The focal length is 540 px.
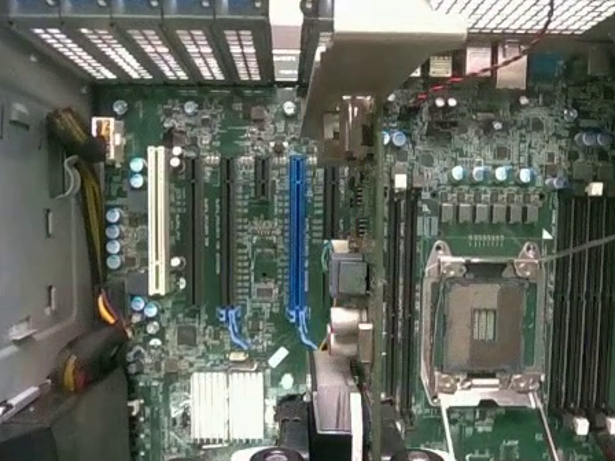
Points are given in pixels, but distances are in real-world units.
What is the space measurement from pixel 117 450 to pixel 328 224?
0.572ft

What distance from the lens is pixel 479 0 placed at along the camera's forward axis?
249 millimetres

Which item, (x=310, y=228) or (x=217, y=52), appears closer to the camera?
(x=217, y=52)

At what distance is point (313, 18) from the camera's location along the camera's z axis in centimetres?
22.1

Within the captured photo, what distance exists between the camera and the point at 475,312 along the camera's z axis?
1.086ft

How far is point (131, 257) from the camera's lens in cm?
32.4

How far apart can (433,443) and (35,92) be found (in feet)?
0.973

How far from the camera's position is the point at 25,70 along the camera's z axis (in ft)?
0.803

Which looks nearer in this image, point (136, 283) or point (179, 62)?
point (179, 62)

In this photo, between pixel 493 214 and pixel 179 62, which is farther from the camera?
pixel 493 214

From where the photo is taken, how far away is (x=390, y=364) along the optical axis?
32.9 centimetres

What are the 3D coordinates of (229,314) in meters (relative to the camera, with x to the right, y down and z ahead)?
(-0.045, 0.050, 0.315)

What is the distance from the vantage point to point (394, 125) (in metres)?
0.330

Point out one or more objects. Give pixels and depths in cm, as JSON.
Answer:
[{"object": "gpu", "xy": [332, 439], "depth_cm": 11.8}, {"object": "motherboard", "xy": [265, 280], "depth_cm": 32.8}]

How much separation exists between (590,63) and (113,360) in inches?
12.47

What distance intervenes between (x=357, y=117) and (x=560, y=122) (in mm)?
254

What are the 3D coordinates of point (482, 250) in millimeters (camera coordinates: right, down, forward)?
(107, 12, 332)

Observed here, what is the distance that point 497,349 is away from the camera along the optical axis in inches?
13.03
